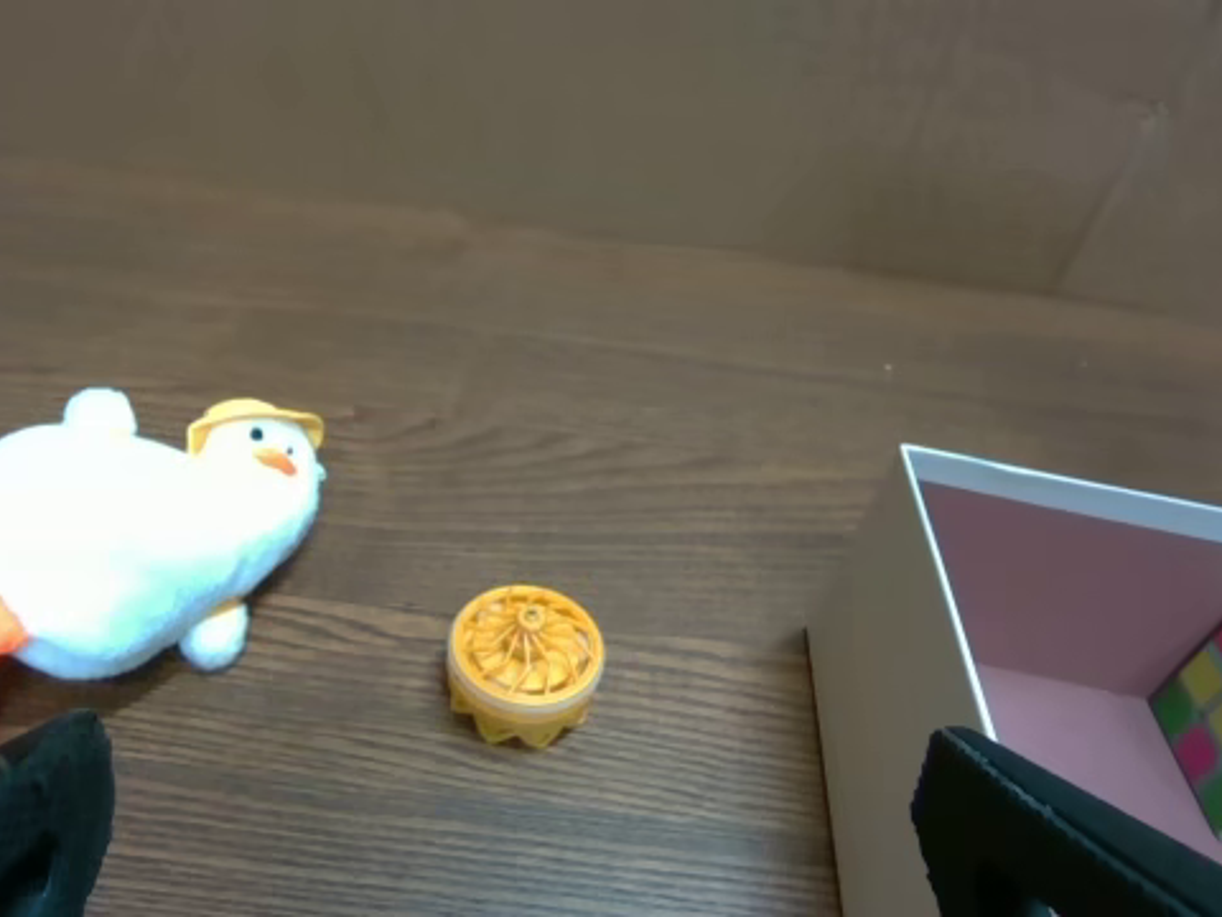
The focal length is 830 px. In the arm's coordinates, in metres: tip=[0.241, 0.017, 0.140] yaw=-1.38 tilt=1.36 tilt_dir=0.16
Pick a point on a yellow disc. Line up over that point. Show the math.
Yellow disc: pixel (525, 638)
Going straight down, the gripper lands: below the picture
Gap right in the picture ≈ 0.020 m
Gap up in the picture ≈ 0.125 m
Picture right, in the arm's axes = (cos(yaw), sin(yaw)) = (cos(-1.38), sin(-1.38)) = (0.190, -0.982)
Picture up, in the arm's axes = (-sin(yaw), cos(yaw)) = (0.982, 0.190)
Move = gap right · picture right + gap up · picture up = 0.020 · (0.190, -0.982) + 0.125 · (0.982, 0.190) = (0.127, 0.004) m
New position = tip + move = (0.241, 0.017) + (0.127, 0.004) = (0.368, 0.021) m
Length of the move = √(0.127² + 0.004²) = 0.127 m
Lined up already (within 0.02 m)? 0.127 ≥ 0.02, so no
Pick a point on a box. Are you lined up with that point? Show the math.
Box: pixel (1034, 587)
Going straight down, the gripper lands: below the picture
Gap right in the picture ≈ 0.198 m
Gap up in the picture ≈ 0.147 m
Picture right, in the arm's axes = (cos(yaw), sin(yaw)) = (cos(-1.38), sin(-1.38)) = (0.190, -0.982)
Picture up, in the arm's axes = (-sin(yaw), cos(yaw)) = (0.982, 0.190)
Move = gap right · picture right + gap up · picture up = 0.198 · (0.190, -0.982) + 0.147 · (0.982, 0.190) = (0.182, -0.167) m
New position = tip + move = (0.241, 0.017) + (0.182, -0.167) = (0.423, -0.150) m
Length of the move = √(0.182² + (-0.167)²) = 0.247 m
Lined up (within 0.02 m)? 0.247 ≥ 0.02, so no
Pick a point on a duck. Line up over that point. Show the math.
Duck: pixel (100, 538)
Going straight down, the gripper lands: below the picture
Gap right in the picture ≈ -0.108 m
Gap up in the picture ≈ 0.117 m
Picture right, in the arm's axes = (cos(yaw), sin(yaw)) = (cos(-1.38), sin(-1.38)) = (0.190, -0.982)
Picture up, in the arm's axes = (-sin(yaw), cos(yaw)) = (0.982, 0.190)
Move = gap right · picture right + gap up · picture up = -0.108 · (0.190, -0.982) + 0.117 · (0.982, 0.190) = (0.094, 0.128) m
New position = tip + move = (0.241, 0.017) + (0.094, 0.128) = (0.335, 0.145) m
Length of the move = √(0.094² + 0.128²) = 0.159 m
Lined up already (within 0.02 m)? 0.159 ≥ 0.02, so no
